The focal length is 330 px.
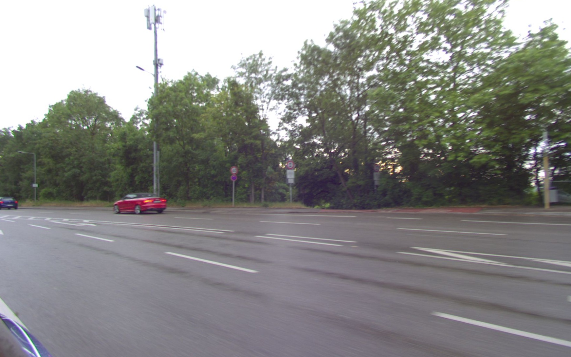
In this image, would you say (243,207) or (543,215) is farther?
(243,207)

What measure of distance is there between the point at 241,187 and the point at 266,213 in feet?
23.7

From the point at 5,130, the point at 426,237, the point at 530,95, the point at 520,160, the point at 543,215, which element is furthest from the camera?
the point at 5,130

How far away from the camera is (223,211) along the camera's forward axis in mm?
20633

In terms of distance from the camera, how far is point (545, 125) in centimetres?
1550

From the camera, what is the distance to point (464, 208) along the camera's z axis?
17.5m

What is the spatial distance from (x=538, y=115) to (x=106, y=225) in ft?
67.0

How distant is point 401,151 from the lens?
23840 millimetres

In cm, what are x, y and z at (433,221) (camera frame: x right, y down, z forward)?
(555, 158, 1213)

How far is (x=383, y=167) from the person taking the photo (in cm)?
2416

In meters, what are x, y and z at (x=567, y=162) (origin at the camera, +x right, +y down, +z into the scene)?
(14.66, -0.79, 16.78)

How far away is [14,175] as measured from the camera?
189 ft

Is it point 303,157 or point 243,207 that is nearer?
point 243,207

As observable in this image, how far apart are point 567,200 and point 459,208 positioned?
560cm

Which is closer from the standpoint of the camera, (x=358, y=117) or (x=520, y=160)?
(x=520, y=160)

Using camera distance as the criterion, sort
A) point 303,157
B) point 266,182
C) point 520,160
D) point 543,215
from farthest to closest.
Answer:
point 303,157 > point 266,182 > point 520,160 > point 543,215

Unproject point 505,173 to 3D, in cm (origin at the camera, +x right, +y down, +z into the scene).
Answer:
(1217, -28, 1791)

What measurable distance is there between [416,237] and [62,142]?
45422 millimetres

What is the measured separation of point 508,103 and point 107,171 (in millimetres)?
39047

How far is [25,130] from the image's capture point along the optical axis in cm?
5889

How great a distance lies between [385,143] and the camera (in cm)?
2335

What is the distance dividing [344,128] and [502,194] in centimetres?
1004

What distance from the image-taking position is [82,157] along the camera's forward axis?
145ft
